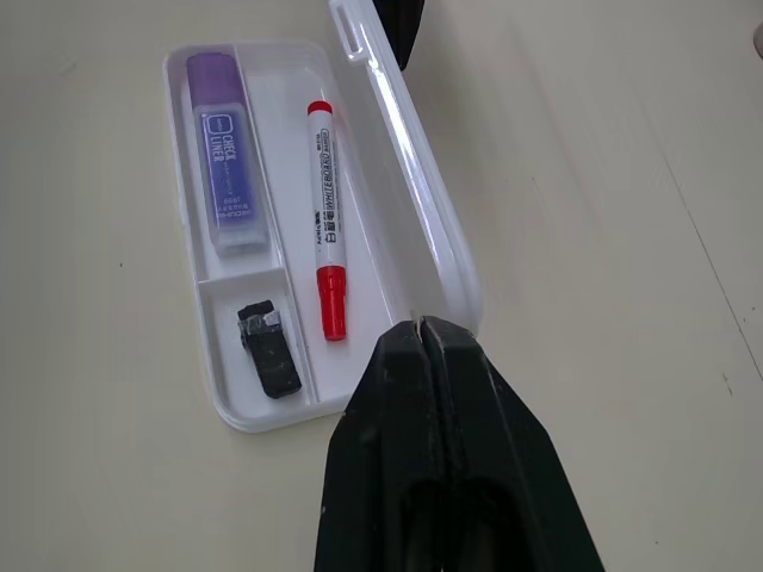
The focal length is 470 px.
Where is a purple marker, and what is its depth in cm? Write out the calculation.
Pixel: (218, 100)
Edges: (201, 155), (253, 148)
Size in pixels = √((253 - 201)² + (155 - 148)²) = 52 px
Actual size ≈ 2.5 cm
Distance = focal length × actual size / size in pixels = 470 × 2.5 / 52 = 22.6 cm
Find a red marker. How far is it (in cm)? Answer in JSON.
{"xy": [327, 205], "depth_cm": 22.6}
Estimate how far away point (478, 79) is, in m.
0.296
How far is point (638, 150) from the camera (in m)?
0.305
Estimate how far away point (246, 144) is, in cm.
23.2
